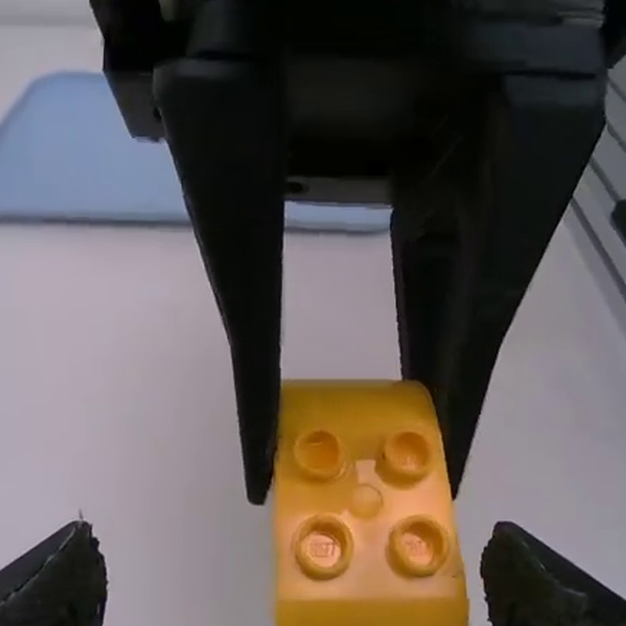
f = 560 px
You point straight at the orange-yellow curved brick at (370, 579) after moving 1.3 centimeters right and 0.1 centimeters down.
